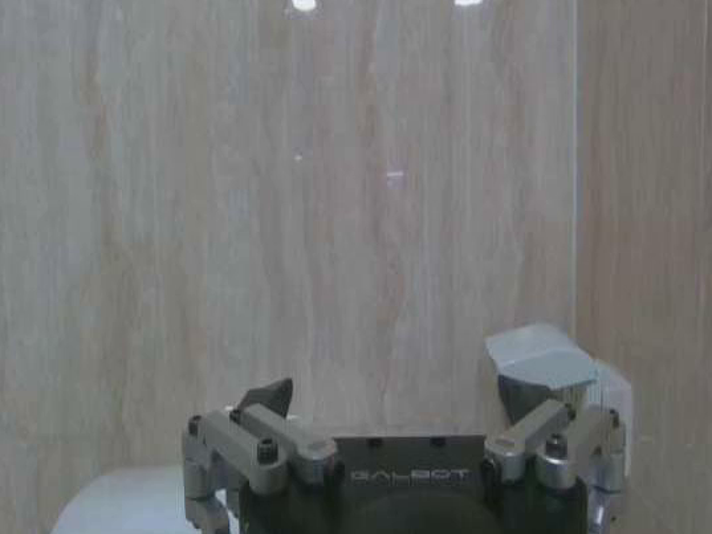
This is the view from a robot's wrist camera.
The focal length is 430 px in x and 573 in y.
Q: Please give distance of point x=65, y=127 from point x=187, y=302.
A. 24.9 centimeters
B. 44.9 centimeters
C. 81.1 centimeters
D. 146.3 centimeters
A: A.
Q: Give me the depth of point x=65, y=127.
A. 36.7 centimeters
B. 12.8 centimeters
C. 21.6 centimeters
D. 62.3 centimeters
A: D.
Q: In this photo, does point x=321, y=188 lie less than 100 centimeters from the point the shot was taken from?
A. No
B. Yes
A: B.
